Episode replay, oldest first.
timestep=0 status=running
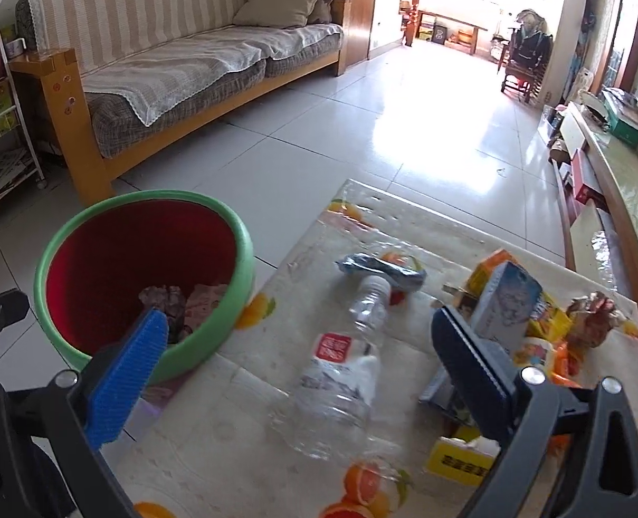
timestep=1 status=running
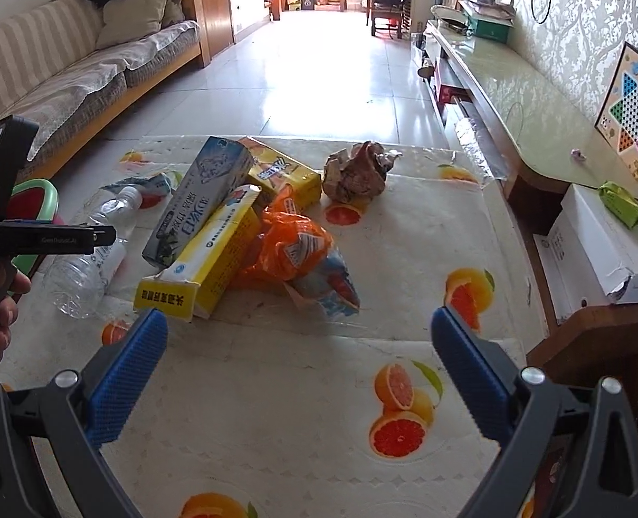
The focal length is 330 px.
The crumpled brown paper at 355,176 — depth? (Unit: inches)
13.8 inches

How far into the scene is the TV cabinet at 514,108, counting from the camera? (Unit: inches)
25.7 inches

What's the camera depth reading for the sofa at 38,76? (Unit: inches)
40.0 inches

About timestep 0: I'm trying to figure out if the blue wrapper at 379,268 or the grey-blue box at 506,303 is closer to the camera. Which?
the grey-blue box

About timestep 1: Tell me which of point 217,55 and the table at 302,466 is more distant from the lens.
point 217,55

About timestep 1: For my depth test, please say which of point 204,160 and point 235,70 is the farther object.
point 235,70

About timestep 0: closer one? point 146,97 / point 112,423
point 112,423

